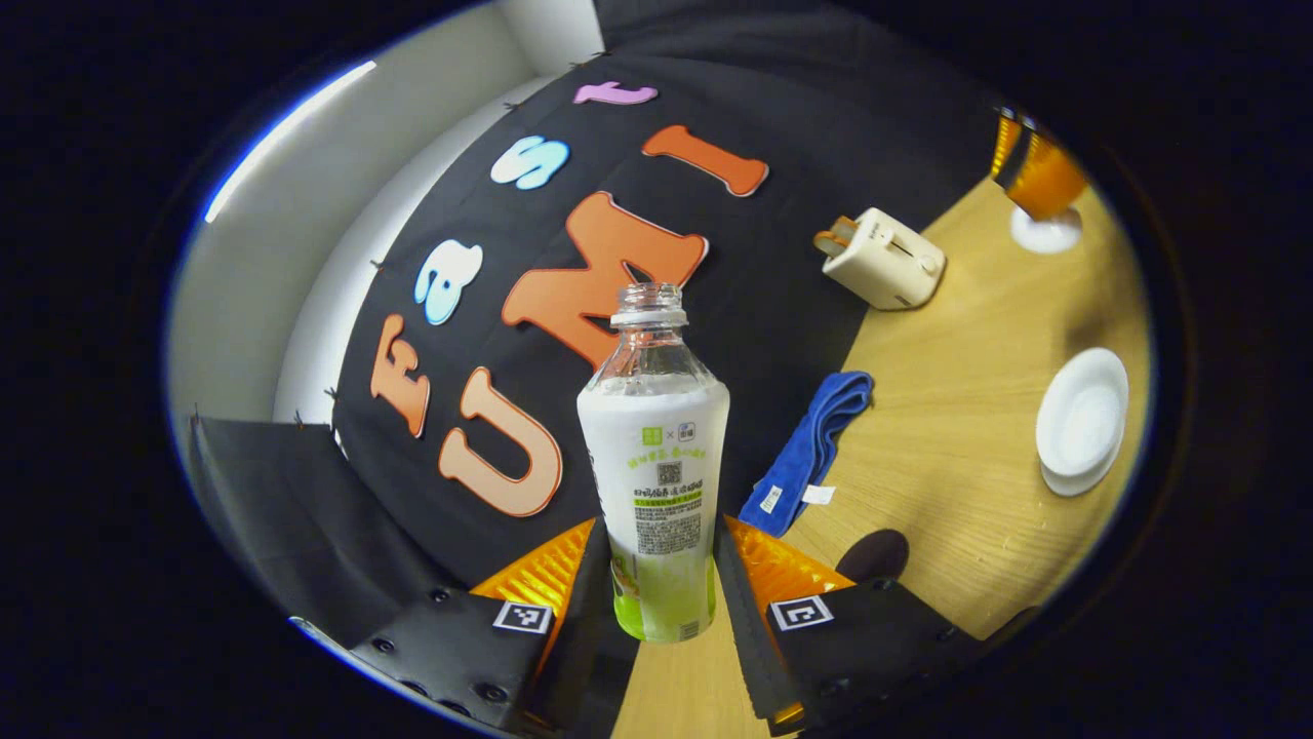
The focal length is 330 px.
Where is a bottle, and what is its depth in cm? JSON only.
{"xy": [653, 401], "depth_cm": 9.7}
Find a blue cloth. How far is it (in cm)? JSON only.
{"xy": [800, 468], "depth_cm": 43.6}
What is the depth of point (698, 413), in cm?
10.0
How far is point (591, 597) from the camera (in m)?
0.080
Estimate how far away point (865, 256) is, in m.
0.387
